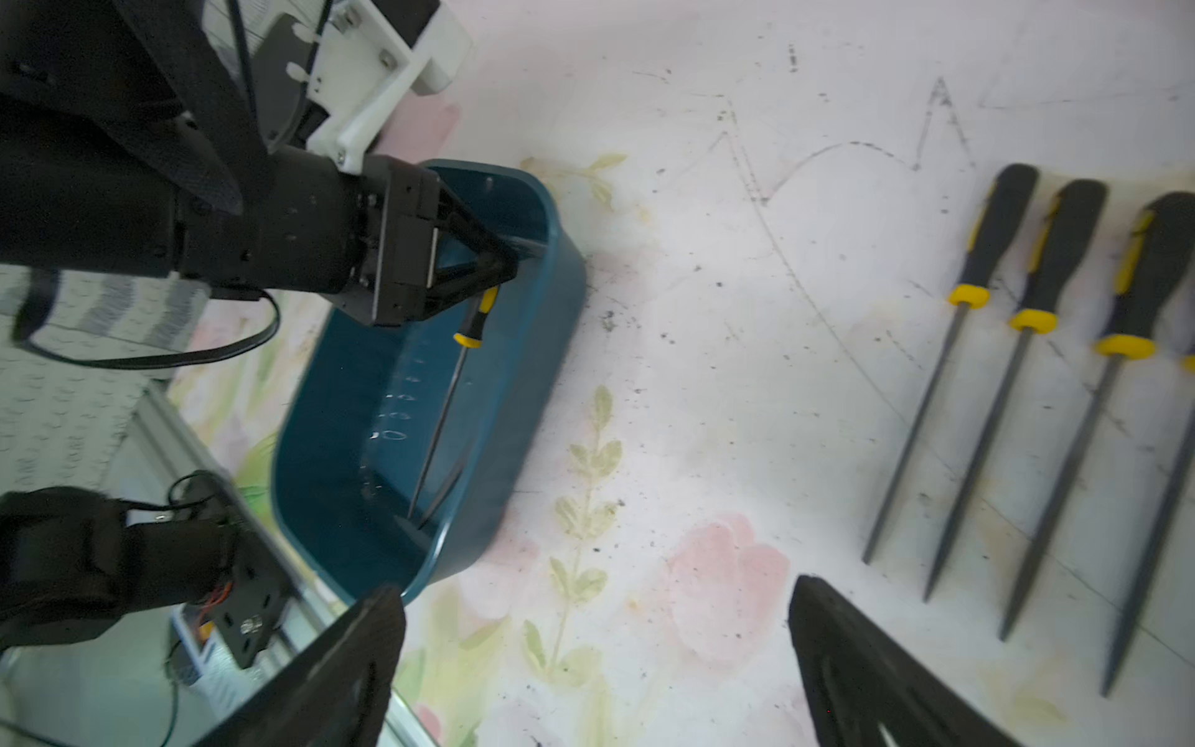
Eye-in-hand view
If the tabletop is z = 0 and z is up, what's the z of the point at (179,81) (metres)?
0.200 meters
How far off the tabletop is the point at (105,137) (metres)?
0.203 meters
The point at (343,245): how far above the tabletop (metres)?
0.136 meters
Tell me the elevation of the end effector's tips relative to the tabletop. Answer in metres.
0.142 meters
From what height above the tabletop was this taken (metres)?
0.237 meters
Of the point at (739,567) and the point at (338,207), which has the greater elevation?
the point at (338,207)
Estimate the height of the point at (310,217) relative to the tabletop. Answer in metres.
0.150 meters
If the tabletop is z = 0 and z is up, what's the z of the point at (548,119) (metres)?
0.000 meters
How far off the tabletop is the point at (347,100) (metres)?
0.143 meters
